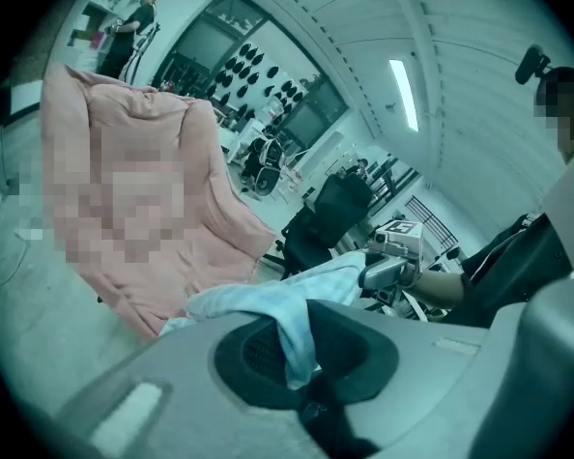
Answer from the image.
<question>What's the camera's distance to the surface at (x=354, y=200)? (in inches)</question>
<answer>48.3 in</answer>
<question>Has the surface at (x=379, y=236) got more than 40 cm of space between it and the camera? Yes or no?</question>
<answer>No</answer>
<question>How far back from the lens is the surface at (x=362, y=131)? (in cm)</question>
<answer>305.5 cm</answer>
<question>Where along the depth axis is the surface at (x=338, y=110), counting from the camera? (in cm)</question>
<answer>279.6 cm</answer>
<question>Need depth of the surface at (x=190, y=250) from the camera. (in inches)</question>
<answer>21.6 in</answer>
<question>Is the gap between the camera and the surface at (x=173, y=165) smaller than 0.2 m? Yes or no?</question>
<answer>No</answer>
